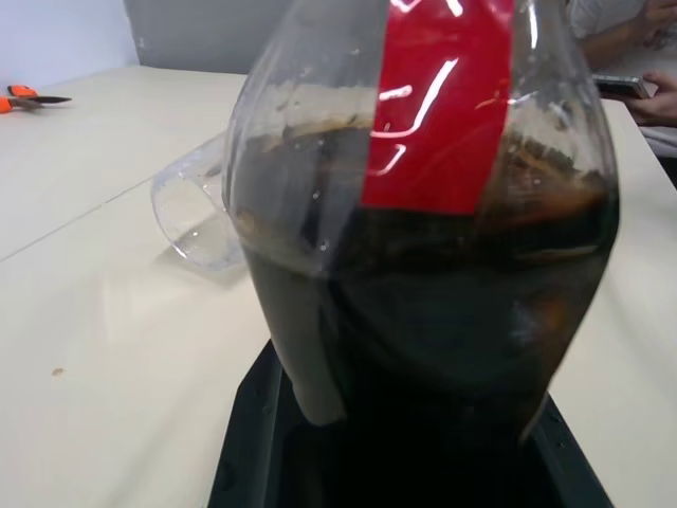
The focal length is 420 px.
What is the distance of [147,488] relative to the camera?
0.151 m

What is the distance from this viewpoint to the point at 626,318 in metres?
0.221

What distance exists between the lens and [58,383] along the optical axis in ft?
0.623

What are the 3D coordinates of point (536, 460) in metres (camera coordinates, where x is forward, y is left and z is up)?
(0.063, -0.029, -0.032)

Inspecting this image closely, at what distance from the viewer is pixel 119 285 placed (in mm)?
253

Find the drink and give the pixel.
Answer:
(444, 276)

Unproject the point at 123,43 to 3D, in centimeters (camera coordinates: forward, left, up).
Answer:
(83.5, 44.3, 41.8)

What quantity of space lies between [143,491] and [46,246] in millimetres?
214

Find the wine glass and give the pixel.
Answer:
(195, 212)

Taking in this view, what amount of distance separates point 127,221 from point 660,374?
34.2 centimetres

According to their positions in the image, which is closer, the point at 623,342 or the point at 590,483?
the point at 590,483

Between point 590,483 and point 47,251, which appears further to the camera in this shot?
point 47,251

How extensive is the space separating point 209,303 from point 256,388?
183 millimetres

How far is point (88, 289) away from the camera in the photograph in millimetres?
249

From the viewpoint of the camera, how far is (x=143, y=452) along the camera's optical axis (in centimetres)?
16.1

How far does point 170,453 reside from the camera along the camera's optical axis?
6.34 inches

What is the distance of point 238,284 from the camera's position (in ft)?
0.827

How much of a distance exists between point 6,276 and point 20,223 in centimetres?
7.3
